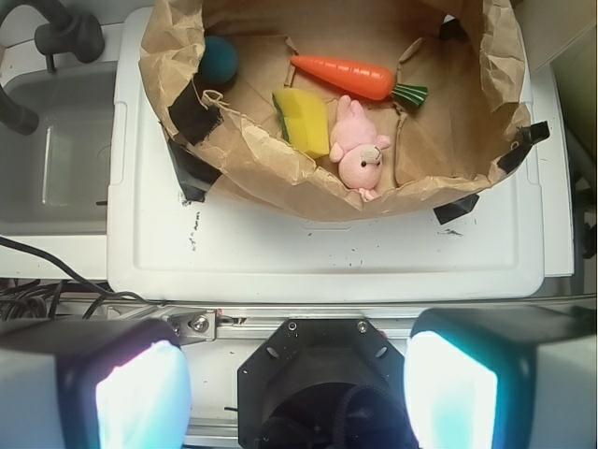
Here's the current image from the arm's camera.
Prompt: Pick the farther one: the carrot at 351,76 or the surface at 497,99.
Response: the carrot at 351,76

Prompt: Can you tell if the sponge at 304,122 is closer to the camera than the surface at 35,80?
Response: yep

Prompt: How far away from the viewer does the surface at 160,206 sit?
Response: 0.284 meters

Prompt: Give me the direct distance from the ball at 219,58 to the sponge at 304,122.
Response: 0.093 meters

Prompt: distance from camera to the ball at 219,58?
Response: 0.259 meters

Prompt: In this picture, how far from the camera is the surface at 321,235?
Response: 0.277 meters

